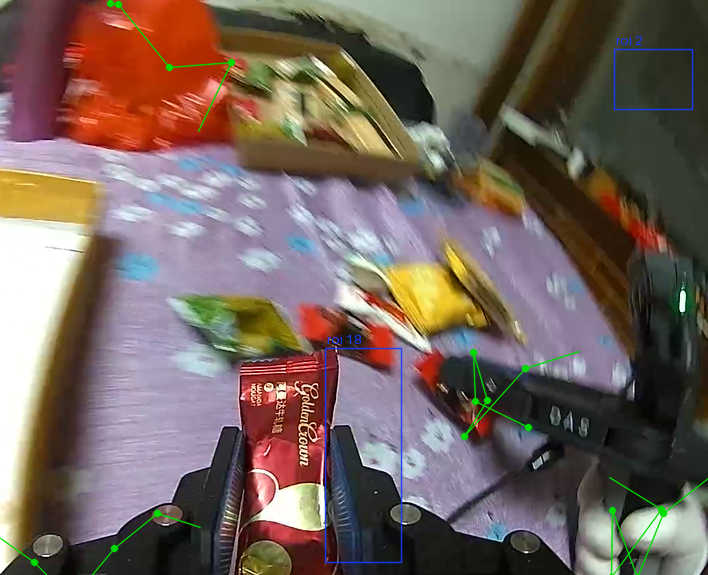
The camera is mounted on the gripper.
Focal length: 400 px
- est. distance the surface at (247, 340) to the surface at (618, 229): 1092 mm
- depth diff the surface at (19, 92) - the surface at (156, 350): 59 mm
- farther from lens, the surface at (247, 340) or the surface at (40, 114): the surface at (40, 114)
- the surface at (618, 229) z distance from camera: 930 mm
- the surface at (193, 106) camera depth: 363 mm
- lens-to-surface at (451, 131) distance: 522 mm
